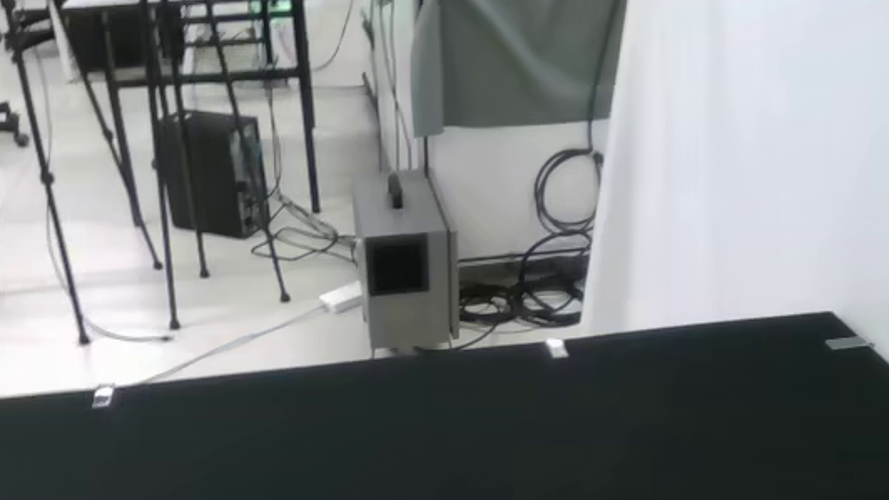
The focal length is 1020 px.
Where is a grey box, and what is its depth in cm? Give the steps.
Location: (408, 246)
Edges: (358, 264), (456, 256)
Apparent size = sqrt((456 - 358)^2 + (264 - 256)^2) = 98 px
Physical size: about 23.0 cm
Distance = focal length * physical size / apparent size = 1020 * 23.0 / 98 = 239.4 cm
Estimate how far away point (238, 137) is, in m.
3.108
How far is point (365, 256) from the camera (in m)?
2.359
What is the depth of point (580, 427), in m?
1.007
